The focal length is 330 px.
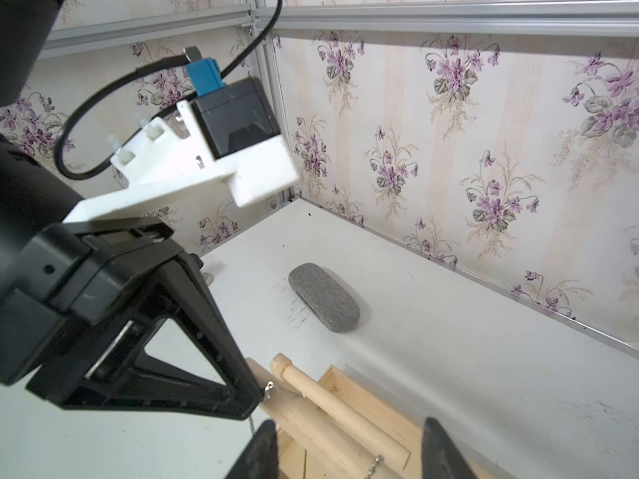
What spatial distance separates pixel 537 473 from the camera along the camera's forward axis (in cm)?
34.6

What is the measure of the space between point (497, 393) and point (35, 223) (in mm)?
491

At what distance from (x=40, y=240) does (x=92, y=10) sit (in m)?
0.613

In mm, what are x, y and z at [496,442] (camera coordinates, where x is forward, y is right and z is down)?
(376, 213, 227)

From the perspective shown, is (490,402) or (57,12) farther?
(490,402)

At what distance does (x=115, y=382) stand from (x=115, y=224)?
0.062 meters

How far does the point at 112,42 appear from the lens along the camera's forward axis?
1.803 ft

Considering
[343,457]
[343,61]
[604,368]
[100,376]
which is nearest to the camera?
[100,376]

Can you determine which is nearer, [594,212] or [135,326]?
[135,326]

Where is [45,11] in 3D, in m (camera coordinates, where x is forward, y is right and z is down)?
(0.125, -0.096, -0.075)

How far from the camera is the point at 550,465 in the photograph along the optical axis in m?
0.350

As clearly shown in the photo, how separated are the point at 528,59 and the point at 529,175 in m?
0.148

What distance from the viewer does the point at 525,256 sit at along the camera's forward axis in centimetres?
53.5

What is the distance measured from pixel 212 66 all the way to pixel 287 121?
70.5 centimetres

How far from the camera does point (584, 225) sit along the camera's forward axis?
453 mm

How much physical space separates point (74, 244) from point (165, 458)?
41.0 centimetres

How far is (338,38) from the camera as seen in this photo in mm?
618

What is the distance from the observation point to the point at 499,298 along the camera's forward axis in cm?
54.3

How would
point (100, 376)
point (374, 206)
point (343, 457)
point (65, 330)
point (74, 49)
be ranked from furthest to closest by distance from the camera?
1. point (374, 206)
2. point (74, 49)
3. point (343, 457)
4. point (100, 376)
5. point (65, 330)

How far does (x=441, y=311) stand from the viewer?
0.536 meters

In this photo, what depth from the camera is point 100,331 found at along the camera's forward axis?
136 mm

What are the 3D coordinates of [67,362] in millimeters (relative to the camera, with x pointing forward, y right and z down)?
(135, -97, 45)
